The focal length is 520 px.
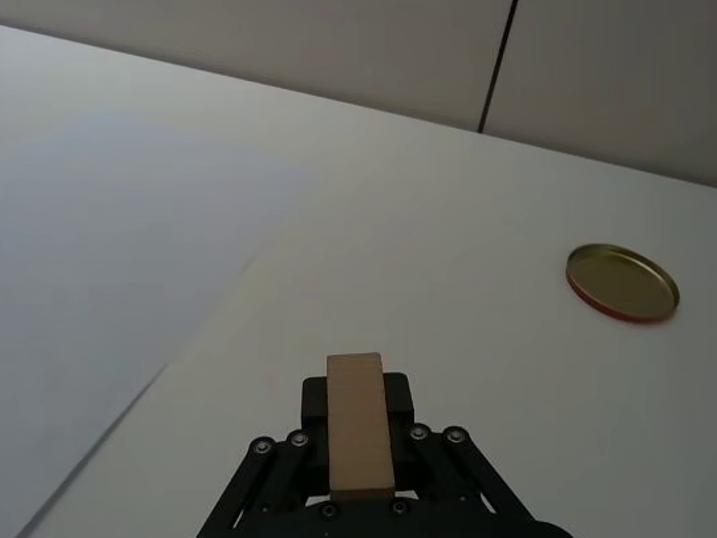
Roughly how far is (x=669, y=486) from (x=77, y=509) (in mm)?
251

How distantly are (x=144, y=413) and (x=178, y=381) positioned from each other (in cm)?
2.1

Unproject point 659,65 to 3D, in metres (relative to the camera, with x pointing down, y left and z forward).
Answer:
(-0.151, -0.223, 0.390)

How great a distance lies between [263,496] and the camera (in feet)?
0.419

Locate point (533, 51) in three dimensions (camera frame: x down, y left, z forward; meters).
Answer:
(-0.171, -0.137, 0.409)

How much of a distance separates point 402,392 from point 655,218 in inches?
12.56

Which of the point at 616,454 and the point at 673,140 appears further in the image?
the point at 673,140

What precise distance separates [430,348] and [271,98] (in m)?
0.294

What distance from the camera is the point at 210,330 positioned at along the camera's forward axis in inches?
10.81

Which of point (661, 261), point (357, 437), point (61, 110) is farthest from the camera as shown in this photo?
point (61, 110)

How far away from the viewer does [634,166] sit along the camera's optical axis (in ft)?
1.458

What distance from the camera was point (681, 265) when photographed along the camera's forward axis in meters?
0.356

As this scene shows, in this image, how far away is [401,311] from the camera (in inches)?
11.80

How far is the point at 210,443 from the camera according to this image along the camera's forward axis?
228 millimetres

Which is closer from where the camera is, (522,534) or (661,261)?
(522,534)

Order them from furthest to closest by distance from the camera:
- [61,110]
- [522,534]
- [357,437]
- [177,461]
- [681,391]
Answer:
[61,110], [681,391], [177,461], [357,437], [522,534]

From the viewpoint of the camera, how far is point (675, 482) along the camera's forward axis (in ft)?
0.788

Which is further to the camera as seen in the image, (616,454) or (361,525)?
(616,454)

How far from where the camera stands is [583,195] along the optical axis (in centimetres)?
40.3

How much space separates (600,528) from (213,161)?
1.072 feet

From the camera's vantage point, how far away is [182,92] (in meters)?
0.461

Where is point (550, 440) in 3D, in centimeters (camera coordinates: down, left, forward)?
(8.0, -9.0, 24.9)

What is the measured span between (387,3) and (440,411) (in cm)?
32.7
